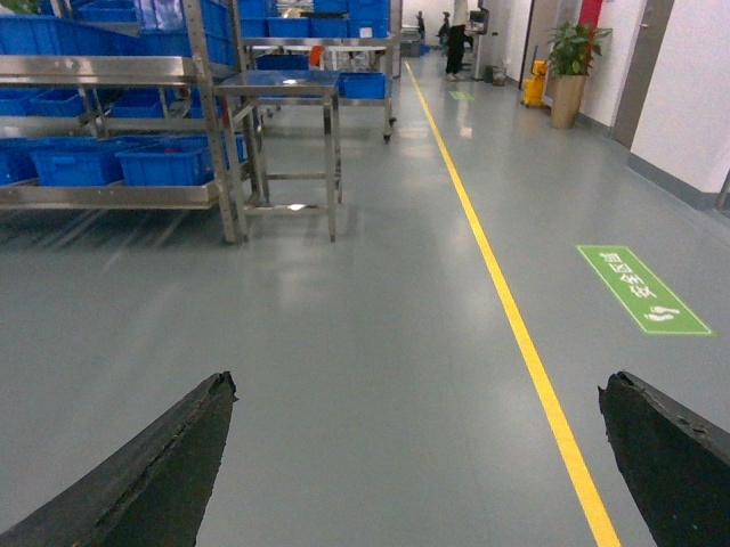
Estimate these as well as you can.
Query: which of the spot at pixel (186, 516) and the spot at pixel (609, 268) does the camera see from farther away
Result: the spot at pixel (609, 268)
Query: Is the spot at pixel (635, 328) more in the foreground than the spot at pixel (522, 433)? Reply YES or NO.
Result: NO
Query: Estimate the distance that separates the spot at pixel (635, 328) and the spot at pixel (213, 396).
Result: 201.3 centimetres
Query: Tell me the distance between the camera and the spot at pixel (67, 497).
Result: 6.6 centimetres
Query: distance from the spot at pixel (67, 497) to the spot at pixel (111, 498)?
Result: 0.8 centimetres
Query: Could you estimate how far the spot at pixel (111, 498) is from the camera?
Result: 6.4 centimetres
